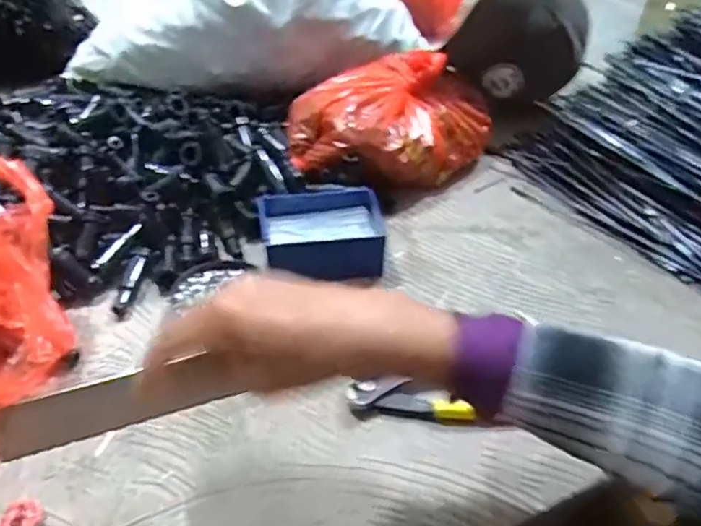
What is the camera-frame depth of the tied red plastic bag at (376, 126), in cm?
63.9
